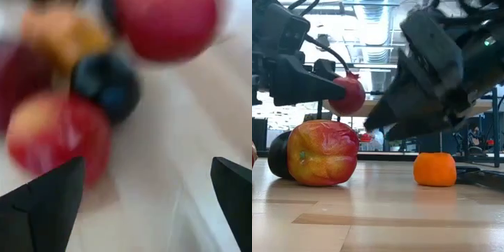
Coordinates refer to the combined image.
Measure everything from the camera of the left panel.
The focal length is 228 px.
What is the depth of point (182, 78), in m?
0.21
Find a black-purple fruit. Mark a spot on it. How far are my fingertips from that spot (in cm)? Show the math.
Where the fingertips would meet: at (149, 166), depth ≈ 10.9 cm
Black-purple fruit: at (106, 83), depth ≈ 15.5 cm
Ahead = object depth − fingertip depth = 15.5 − 10.9 = 4.6 cm
Right of the fingertips ≈ -2.5 cm
Down from the fingertips ≈ -4.9 cm
Distance = √(ahead² + right² + down²) = √(4.6² + (-2.5)² + (-4.9)²) = 7.2 cm
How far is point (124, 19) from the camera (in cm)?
9.0
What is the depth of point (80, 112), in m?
0.13
